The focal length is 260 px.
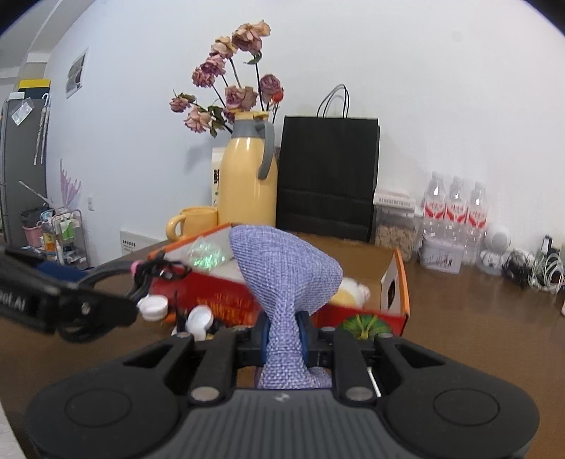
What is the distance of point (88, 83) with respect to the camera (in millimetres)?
1101

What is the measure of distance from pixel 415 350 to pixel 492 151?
0.749 metres

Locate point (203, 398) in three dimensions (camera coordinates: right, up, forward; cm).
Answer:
(-1.9, -3.4, 5.3)

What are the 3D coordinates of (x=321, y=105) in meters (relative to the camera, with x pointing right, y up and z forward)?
(0.109, 0.428, 0.661)

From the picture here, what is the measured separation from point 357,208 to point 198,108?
489 mm

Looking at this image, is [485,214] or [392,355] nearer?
[392,355]

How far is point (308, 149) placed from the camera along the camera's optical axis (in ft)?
2.060

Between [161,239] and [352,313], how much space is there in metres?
1.066

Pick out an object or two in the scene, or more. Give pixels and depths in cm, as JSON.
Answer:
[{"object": "purple woven pouch", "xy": [286, 272], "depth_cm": 13.2}, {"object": "yellow jug", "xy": [247, 184], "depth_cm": 55.7}]

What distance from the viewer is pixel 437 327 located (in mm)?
327

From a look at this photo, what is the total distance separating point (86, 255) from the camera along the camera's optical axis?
4.935 ft

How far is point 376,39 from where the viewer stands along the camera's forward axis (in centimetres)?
53.4

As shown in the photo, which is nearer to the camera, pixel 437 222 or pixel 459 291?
pixel 459 291

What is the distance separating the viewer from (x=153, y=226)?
1106mm

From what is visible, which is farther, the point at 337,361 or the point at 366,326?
the point at 366,326

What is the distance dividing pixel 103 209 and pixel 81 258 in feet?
1.796

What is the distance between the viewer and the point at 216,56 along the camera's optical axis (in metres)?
0.499

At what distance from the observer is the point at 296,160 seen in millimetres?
648
